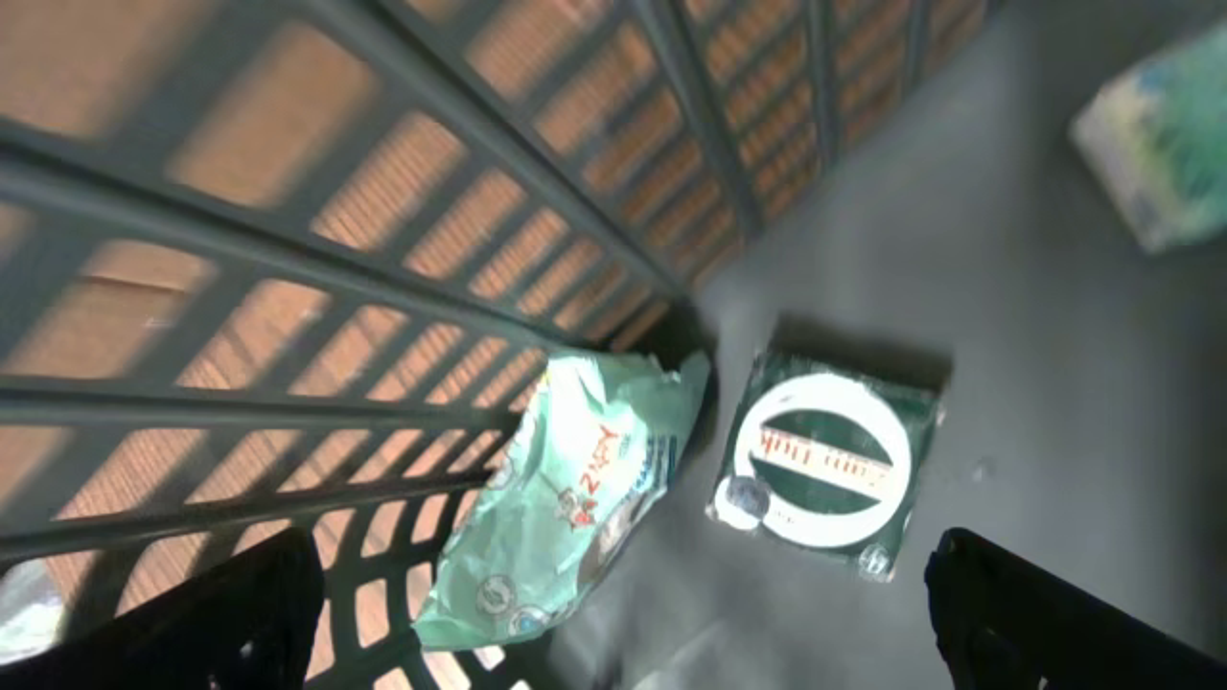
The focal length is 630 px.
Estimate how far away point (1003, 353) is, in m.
0.21
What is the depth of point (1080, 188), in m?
0.21
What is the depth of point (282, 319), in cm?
11.0
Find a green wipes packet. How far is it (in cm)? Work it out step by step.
Location: (578, 485)
Edges: (483, 645), (645, 358)
Size in the image = √((645 - 483)² + (645 - 358)²) = 330 px
Actual size ≈ 10.9 cm
Distance = focal length · actual size / size in the image = 630 · 10.9 / 330 = 20.8 cm
